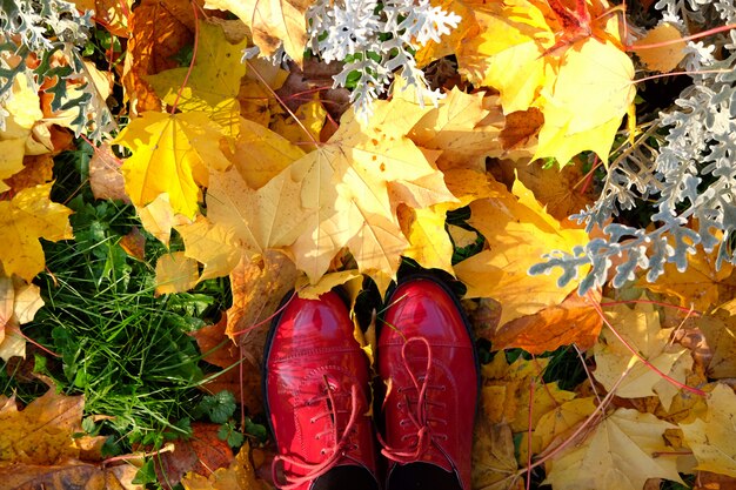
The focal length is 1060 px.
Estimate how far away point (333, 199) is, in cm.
102.5
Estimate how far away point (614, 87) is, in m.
0.93
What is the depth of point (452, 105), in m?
1.03
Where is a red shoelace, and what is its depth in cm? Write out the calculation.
Pixel: (417, 413)
Edge pixels: (413, 462), (423, 337)
Span in the image = sqrt((423 - 413)**2 + (462 - 337)**2) = 125 px
True span ~ 13.1 cm
Distance = focal length * true span / span in the image = 1060 * 13.1 / 125 = 111.1 cm
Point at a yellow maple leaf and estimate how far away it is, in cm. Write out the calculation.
Pixel: (365, 190)
Edge pixels: (315, 280), (409, 103)
Span in the image = sqrt((409 - 315)**2 + (280 - 103)**2) = 200 px
True span ~ 19.2 cm
Distance = focal length * true span / span in the image = 1060 * 19.2 / 200 = 101.8 cm
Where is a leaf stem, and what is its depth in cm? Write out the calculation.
Pixel: (642, 357)
Edge pixels: (588, 294), (704, 395)
Span in the image = sqrt((704 - 588)**2 + (395 - 294)**2) = 154 px
True span ~ 15.5 cm
Distance = focal length * true span / span in the image = 1060 * 15.5 / 154 = 106.7 cm
